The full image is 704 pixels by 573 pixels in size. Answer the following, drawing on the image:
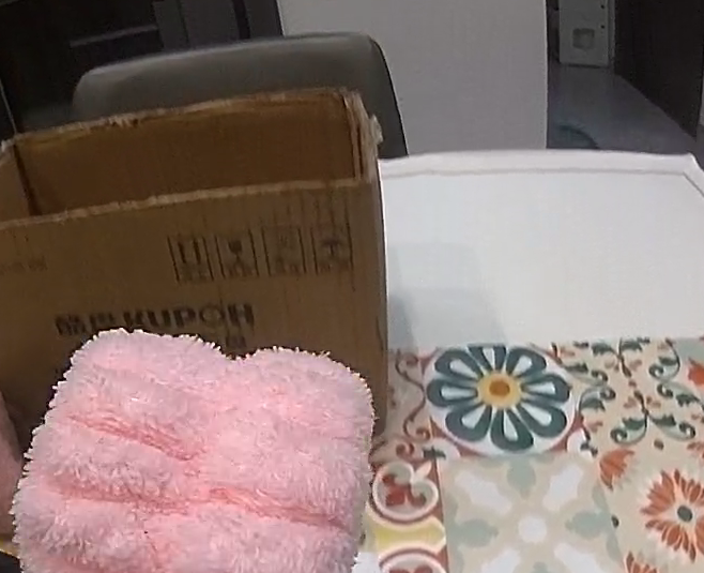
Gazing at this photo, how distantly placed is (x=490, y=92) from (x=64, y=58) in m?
2.572

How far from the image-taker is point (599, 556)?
0.294 meters

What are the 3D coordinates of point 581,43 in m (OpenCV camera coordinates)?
(1.316, -1.344, 3.323)

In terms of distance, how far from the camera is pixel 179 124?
0.399 meters

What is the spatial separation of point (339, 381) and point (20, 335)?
26.6 centimetres

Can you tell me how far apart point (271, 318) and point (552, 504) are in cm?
17.4

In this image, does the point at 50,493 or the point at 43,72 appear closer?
the point at 50,493

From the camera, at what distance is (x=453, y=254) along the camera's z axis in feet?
1.704

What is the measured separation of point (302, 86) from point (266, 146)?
32.9cm

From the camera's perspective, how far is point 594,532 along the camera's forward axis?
0.306 metres

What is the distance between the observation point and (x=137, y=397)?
94 millimetres

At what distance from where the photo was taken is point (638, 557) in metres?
0.291

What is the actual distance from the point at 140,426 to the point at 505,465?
0.944ft

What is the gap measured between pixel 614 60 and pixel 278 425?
383.0 cm

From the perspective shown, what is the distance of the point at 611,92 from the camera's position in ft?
10.093

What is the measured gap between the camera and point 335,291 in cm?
30.1

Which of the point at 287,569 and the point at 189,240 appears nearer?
the point at 287,569

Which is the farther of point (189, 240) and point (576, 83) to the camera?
point (576, 83)

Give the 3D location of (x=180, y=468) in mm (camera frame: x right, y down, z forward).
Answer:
(-24, 26, 90)

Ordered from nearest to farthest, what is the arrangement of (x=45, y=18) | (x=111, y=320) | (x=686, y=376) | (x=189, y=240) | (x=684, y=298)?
(x=189, y=240) → (x=111, y=320) → (x=686, y=376) → (x=684, y=298) → (x=45, y=18)

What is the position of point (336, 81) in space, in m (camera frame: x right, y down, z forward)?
(-0.008, -0.226, 0.710)

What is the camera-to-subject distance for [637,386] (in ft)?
1.285

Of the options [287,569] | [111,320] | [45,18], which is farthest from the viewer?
[45,18]
